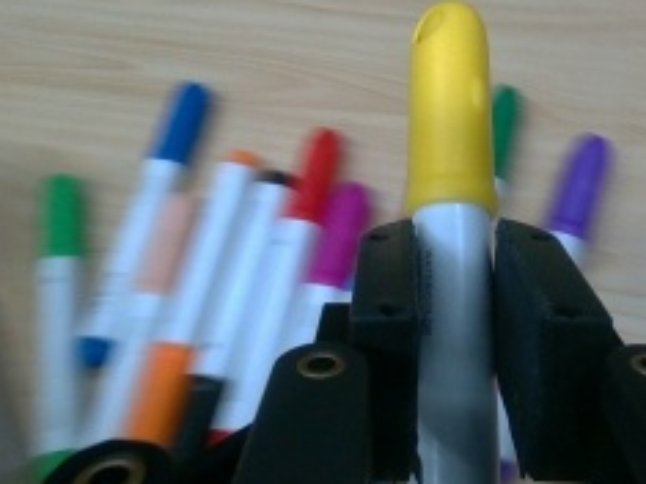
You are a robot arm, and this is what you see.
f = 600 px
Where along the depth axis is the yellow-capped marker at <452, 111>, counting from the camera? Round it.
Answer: 12 cm
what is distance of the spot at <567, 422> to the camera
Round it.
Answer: 7 cm
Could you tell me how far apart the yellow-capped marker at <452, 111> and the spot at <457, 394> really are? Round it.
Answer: 6 cm
